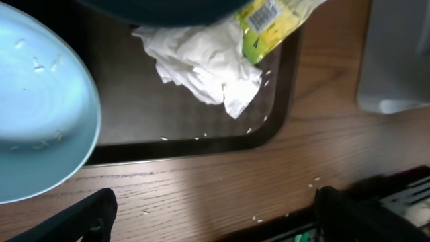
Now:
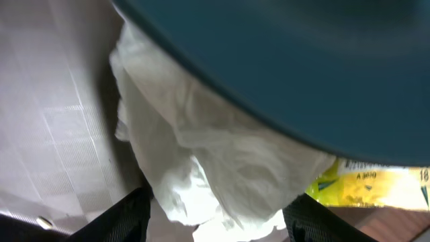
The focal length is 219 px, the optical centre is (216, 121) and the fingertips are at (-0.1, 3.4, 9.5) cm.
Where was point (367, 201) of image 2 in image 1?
[281, 36]
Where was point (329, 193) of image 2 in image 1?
[260, 46]
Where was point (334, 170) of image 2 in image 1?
[253, 34]
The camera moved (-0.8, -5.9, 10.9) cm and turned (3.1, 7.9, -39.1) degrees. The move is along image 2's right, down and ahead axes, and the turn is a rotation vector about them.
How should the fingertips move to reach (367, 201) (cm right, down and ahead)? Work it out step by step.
In image 1: (281, 36)
Lens distortion: small
Corrected for the turn = (281, 36) rotated by (-3.1, -7.9, 39.1) degrees = (283, 99)
Parallax in y = 99 − 201 = -102 px
Pixels from centre = 99 − 121 = -22 px
Depth = (focal length × move down − pixels from centre × move ahead) ÷ parallax = (219 × (-5.9) − (-22) × 10.9) ÷ (-102) = (-1292.1 − (-239.8)) ÷ (-102) = -1052.3 ÷ (-102) = 10.3 cm
Right of the camera = (x − centre x) × depth ÷ focal length = (367 − 216) × 10.3 ÷ 219 = 7.1 cm
Down from the camera = (y − centre y) × depth ÷ focal length = (201 − 121) × 10.3 ÷ 219 = 3.8 cm
Offset = (right, down, depth) − fingertips = (7.1, 3.8, 10.3) − (-0.1, 3.4, 9.5) = (7.2, 0.4, 0.8) cm
Between the fingers? no
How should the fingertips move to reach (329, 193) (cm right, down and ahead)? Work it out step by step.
In image 1: (260, 46)
Lens distortion: small
Corrected for the turn = (260, 46) rotated by (-3.1, -7.9, 39.1) degrees = (263, 93)
Parallax in y = 93 − 193 = -100 px
Pixels from centre = 93 − 121 = -28 px
Depth = (focal length × move down − pixels from centre × move ahead) ÷ parallax = (219 × (-5.9) − (-28) × 10.9) ÷ (-100) = (-1292.1 − (-305.2)) ÷ (-100) = -986.9 ÷ (-100) = 9.9 cm
Right of the camera = (x − centre x) × depth ÷ focal length = (329 − 216) × 9.9 ÷ 219 = 5.1 cm
Down from the camera = (y − centre y) × depth ÷ focal length = (193 − 121) × 9.9 ÷ 219 = 3.3 cm
Offset = (right, down, depth) − fingertips = (5.1, 3.3, 9.9) − (-0.1, 3.4, 9.5) = (5.2, -0.1, 0.4) cm
Between the fingers? no
